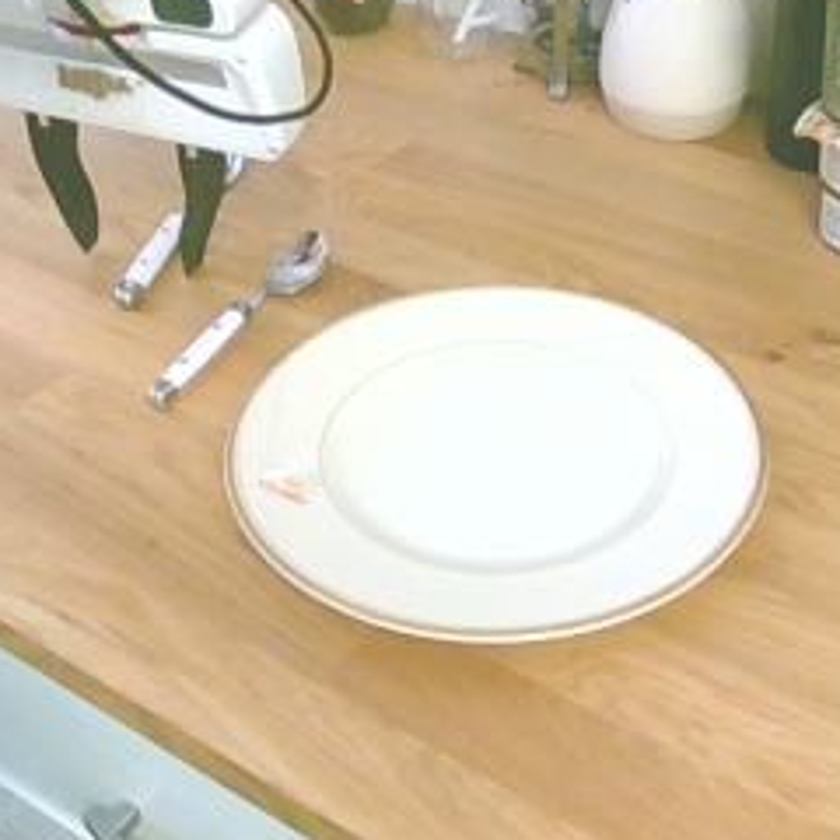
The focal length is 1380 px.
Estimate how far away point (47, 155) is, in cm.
77.3
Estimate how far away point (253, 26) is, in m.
0.683
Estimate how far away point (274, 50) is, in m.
0.690
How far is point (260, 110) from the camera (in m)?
0.695
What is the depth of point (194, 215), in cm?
77.1
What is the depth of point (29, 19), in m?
0.705
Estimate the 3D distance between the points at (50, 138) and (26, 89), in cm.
3.5
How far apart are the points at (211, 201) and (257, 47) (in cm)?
11.8
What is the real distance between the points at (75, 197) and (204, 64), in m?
0.143
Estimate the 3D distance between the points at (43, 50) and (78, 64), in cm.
2.1
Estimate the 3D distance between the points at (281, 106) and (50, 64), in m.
0.126
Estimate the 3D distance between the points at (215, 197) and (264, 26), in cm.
12.0
